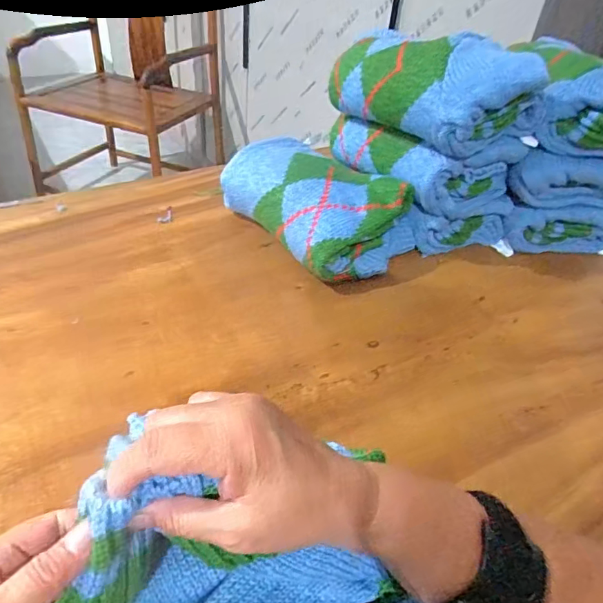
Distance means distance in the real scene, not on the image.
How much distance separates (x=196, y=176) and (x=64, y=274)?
0.339 metres

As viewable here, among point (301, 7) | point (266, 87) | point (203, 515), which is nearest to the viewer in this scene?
point (203, 515)

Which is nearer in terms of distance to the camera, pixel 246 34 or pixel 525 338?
pixel 525 338

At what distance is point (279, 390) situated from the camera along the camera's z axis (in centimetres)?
48.0

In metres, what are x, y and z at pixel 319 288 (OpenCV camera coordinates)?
(0.022, -0.017, 0.608)

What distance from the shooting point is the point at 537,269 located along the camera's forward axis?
28.15 inches

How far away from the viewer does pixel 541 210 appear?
679mm

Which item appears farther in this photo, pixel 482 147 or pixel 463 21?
pixel 463 21

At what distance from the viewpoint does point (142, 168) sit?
2.486 m

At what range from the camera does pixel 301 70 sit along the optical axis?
1603 millimetres

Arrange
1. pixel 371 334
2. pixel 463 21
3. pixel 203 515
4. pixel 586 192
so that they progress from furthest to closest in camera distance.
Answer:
pixel 463 21, pixel 586 192, pixel 371 334, pixel 203 515

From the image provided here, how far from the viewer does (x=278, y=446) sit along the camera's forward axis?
230 millimetres

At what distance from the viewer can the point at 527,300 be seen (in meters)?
0.656

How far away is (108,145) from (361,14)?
1.773 m

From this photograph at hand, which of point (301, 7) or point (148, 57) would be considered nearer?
point (301, 7)

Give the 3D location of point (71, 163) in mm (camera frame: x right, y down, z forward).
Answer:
(-1145, -685, 2434)

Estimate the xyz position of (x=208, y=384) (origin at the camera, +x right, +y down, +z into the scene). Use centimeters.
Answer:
(-9.1, 8.1, 47.8)

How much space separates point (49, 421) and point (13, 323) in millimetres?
147

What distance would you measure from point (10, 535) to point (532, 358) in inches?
19.94

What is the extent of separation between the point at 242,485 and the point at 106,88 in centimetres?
242.9

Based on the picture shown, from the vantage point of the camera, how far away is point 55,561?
0.220 meters

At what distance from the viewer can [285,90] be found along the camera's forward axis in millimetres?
1727

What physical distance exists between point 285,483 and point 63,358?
0.351 m
